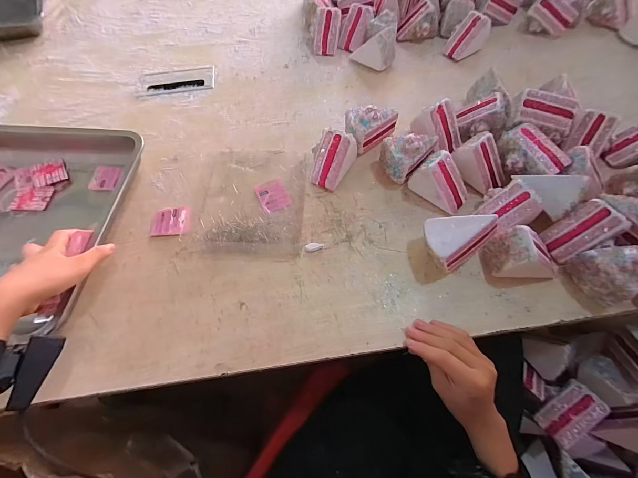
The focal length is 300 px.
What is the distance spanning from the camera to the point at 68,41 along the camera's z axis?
27.82 inches

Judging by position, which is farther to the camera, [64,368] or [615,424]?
[615,424]

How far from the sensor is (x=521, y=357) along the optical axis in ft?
1.530

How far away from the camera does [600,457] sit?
446 mm

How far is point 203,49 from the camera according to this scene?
26.80 inches

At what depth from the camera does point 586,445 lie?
455mm

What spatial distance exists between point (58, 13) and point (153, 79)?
41.9 cm

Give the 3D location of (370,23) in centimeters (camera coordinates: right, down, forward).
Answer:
(11.2, -46.4, 63.9)

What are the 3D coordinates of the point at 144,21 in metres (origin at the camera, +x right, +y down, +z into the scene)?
(-0.440, -0.549, 0.747)

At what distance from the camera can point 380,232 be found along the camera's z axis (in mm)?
452

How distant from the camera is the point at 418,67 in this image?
2.086 feet

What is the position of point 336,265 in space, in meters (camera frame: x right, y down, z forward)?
(0.025, 0.038, 0.426)

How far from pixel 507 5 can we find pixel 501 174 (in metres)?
0.470

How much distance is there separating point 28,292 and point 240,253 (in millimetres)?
226

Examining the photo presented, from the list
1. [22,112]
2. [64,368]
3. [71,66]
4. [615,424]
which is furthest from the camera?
[71,66]

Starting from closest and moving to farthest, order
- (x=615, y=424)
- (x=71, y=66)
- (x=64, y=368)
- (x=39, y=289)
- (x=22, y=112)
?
(x=39, y=289), (x=64, y=368), (x=615, y=424), (x=22, y=112), (x=71, y=66)

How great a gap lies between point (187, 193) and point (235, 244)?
5.31 inches

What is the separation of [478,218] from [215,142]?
17.80 inches

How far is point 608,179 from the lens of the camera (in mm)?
486

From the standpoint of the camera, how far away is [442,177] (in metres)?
0.436

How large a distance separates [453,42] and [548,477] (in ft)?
2.612

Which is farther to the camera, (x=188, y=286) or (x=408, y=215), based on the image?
(x=408, y=215)
